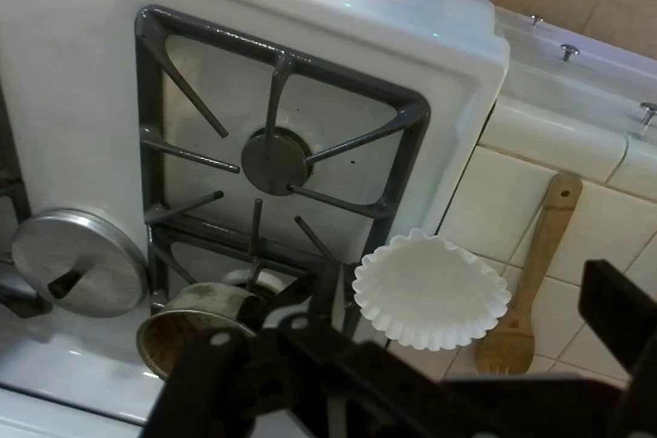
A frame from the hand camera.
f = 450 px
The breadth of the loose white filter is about 148 mm.
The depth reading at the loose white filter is 487 mm.
